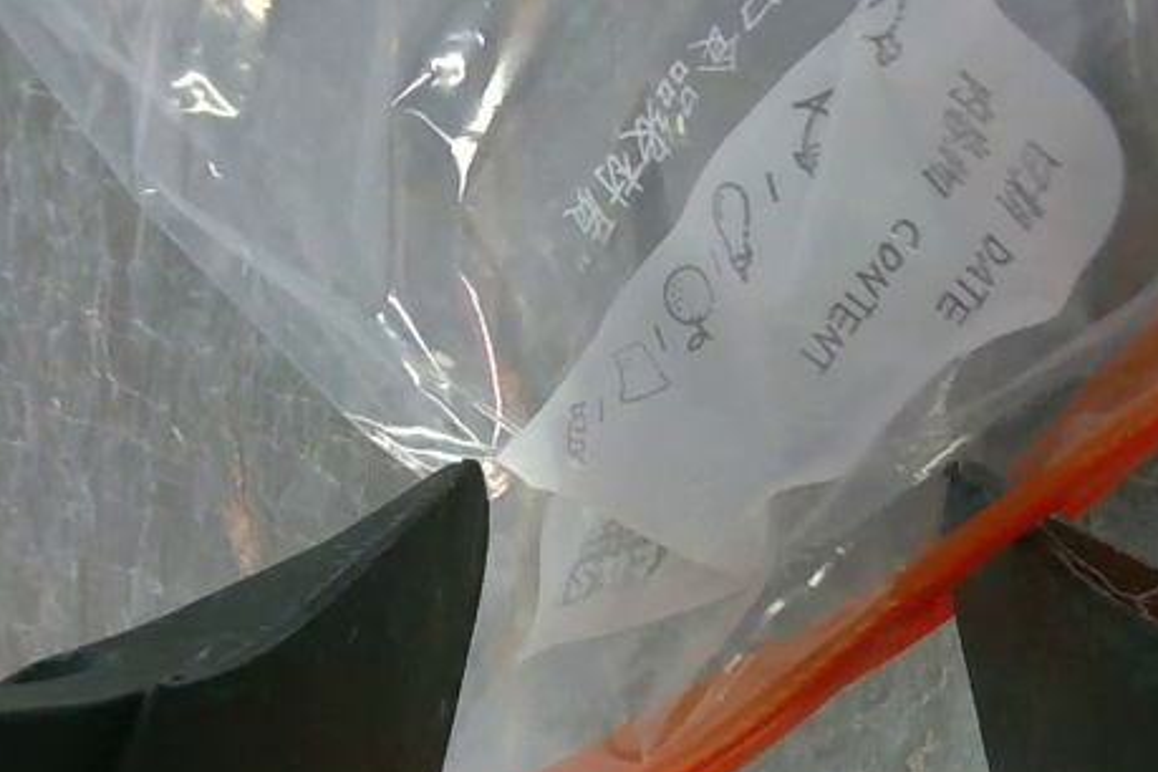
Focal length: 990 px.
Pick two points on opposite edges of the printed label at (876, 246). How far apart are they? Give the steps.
Physical size ≈ 10.7 cm
Opposite edges: (666, 546), (1023, 38)
Apparent size = √((1023 - 666)² + (546 - 38)²) = 621 px
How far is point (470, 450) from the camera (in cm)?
21.7
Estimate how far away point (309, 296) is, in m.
0.242
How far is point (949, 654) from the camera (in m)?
0.162
